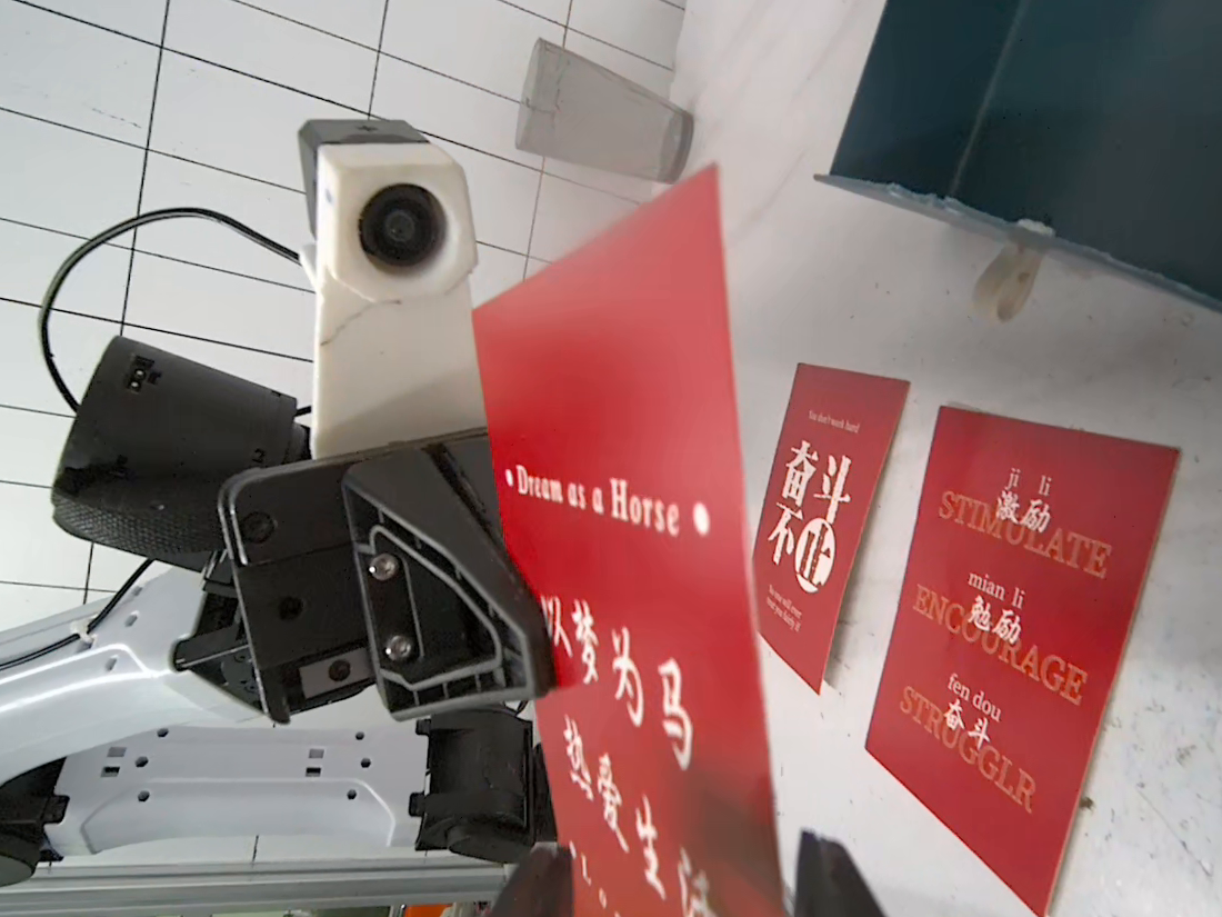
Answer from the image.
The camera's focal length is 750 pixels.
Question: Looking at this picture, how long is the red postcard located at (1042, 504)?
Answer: about 14.0 cm

